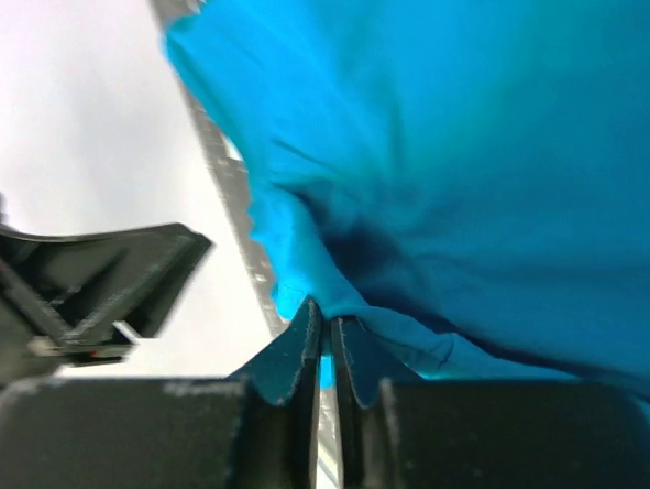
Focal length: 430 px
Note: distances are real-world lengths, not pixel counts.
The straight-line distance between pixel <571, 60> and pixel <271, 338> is 95 millimeters.
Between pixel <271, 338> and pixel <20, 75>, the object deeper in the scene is pixel <20, 75>.
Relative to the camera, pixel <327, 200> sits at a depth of 225 millimeters.
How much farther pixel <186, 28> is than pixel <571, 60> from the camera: 162 millimeters.
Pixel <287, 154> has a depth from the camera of 247 millimeters.
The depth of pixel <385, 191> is 179 millimeters.
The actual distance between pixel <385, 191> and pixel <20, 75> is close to 384 millimeters.
